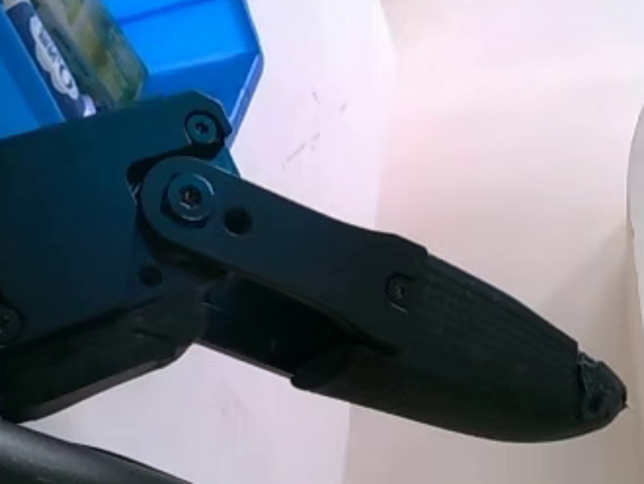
**How long would a straight line from the spot at x=518, y=268 to the spot at x=149, y=194 be?
(A) 65.4 cm
(B) 35.7 cm**
(A) 65.4 cm

**Is the spot at x=518, y=268 less than 90 cm out from the lens?
(A) Yes
(B) No**
(A) Yes

**Distance from camera to the spot at x=88, y=373: does it exceed 5.1 cm?
(A) No
(B) Yes**
(B) Yes

